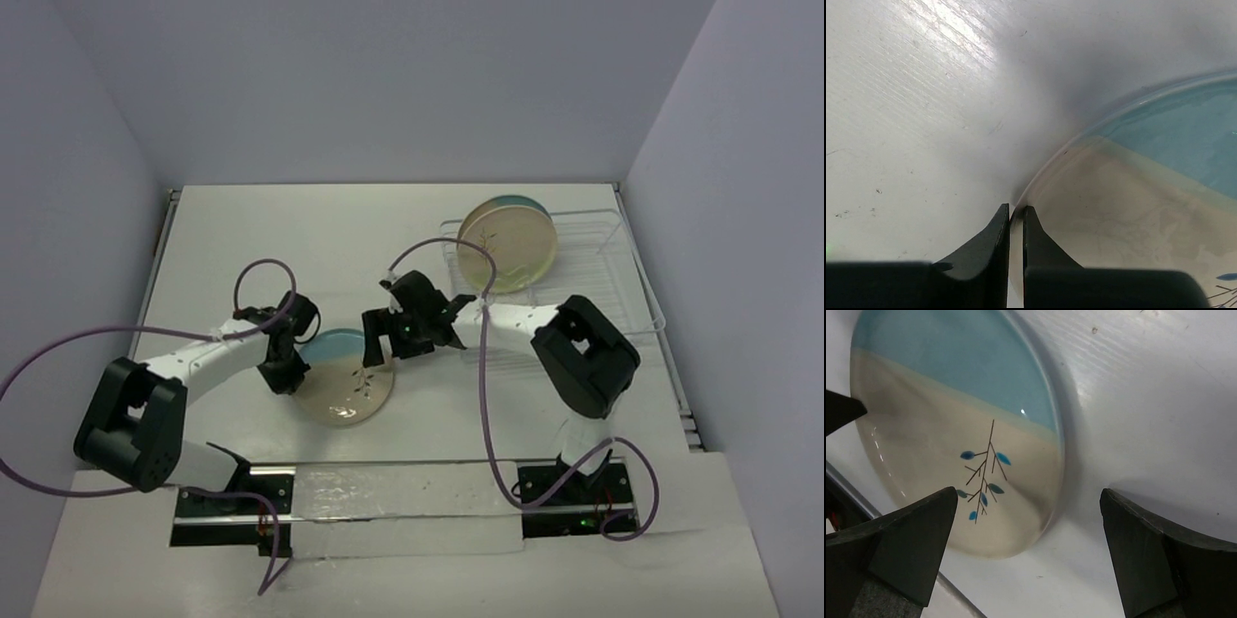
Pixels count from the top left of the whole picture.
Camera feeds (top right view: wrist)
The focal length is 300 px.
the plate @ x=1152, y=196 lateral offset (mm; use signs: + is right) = +66
